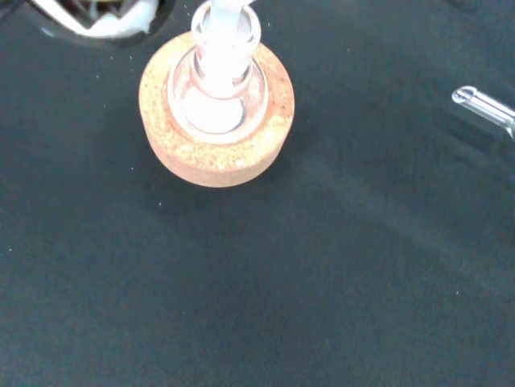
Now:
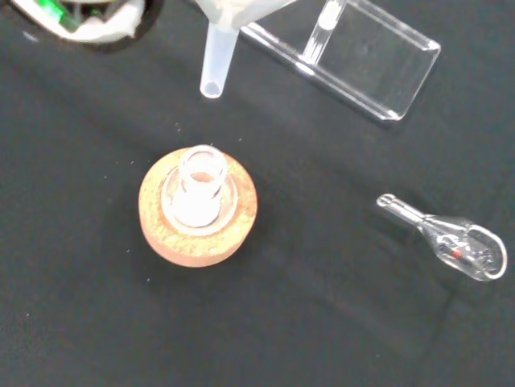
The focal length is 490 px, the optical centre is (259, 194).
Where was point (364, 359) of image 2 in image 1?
[439, 297]
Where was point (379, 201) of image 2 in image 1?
[455, 96]
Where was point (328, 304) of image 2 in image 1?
[391, 230]
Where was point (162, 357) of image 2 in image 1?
[181, 299]
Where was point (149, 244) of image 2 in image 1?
[157, 158]
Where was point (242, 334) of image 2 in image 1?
[281, 268]
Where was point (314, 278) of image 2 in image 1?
[371, 198]
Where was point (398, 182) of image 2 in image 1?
[479, 73]
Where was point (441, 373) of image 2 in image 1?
out of view
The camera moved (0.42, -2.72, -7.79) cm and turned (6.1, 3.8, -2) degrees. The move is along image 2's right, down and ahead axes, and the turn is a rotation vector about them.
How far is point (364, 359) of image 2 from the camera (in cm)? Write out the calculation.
In image 1: (439, 297)
Lens distortion: small
With the camera's turn undone = (439, 297) rotated by (-6.1, -3.8, 2) degrees = (403, 356)
Disparity in x = 403 − 364 = 39 px
Pixels from centre = 403 − 259 = 144 px
Depth = (focal length × move right − pixels from centre × move ahead) ÷ disparity = (490 × 0.42 − 144 × (-7.79)) ÷ 39 = (205.8 − (-1121.76)) ÷ 39 = 1327.56 ÷ 39 = 34.0 cm
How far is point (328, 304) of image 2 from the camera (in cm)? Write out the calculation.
In image 1: (391, 230)
Lens distortion: small
With the camera's turn undone = (391, 230) rotated by (-6.1, -3.8, 2) degrees = (356, 286)
Disparity in x = 356 − 328 = 28 px
Pixels from centre = 356 − 259 = 97 px
Depth = (focal length × move right − pixels from centre × move ahead) ÷ disparity = (490 × 0.42 − 97 × (-7.79)) ÷ 28 = (205.8 − (-755.63)) ÷ 28 = 961.43 ÷ 28 = 34.3 cm
